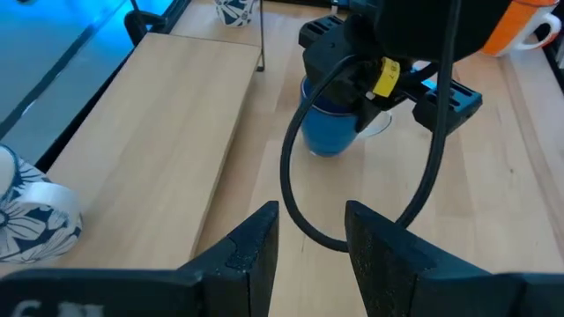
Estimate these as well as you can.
Sliding the camera sideways to centre the wooden board @ column 139, row 162, which way should it move, left or right?
Answer:
Left.
Cutting the print down the middle and keeping only the right piece, would you still have most of the wooden board @ column 139, row 162?
Answer:
No.
Is the white patterned mug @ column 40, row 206 neither right of the centre nor in the exact middle of the photo?
Answer:
Yes.
Suppose the arm on whichever side of the frame is closer handles the white patterned mug. Is that the left-side arm?
Answer:
Yes.
